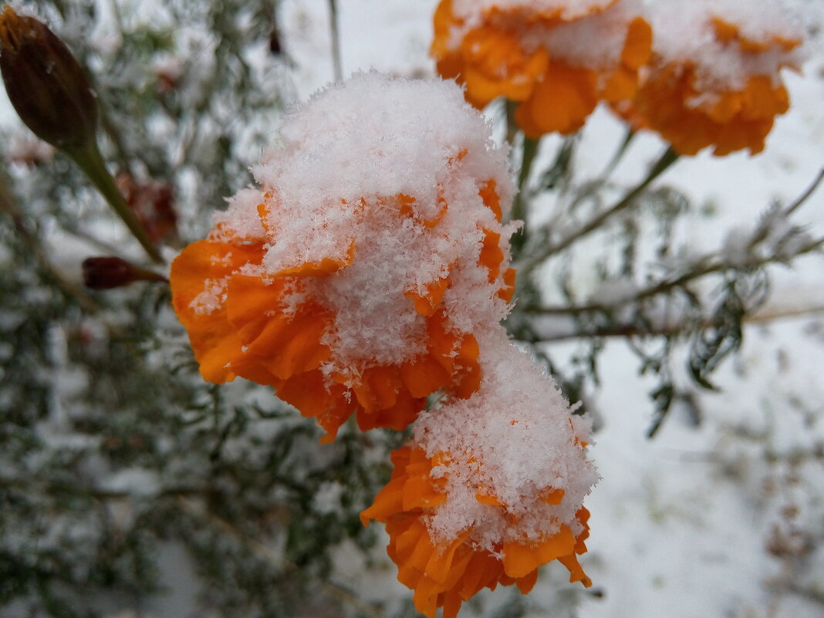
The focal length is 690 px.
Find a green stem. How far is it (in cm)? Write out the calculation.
Position in the image: (606, 214)
Opposite edges: (521, 271), (678, 156)
Span in the image = sqrt((678 - 521)^2 + (271 - 156)^2) = 195 px
Actual span: about 3.7 cm
Distance from the camera = focal length * actual span / span in the image = 690 * 3.7 / 195 = 13.1 cm
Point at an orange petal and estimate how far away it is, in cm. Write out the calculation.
Position in the image: (558, 101)
Opposite edges: (523, 130), (595, 73)
Span in the image = sqrt((595 - 523)^2 + (130 - 73)^2) = 92 px
Actual span: about 1.3 cm
Distance from the camera = focal length * actual span / span in the image = 690 * 1.3 / 92 = 9.8 cm
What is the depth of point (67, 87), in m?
0.09
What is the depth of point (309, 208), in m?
0.07
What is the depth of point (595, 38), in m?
0.10
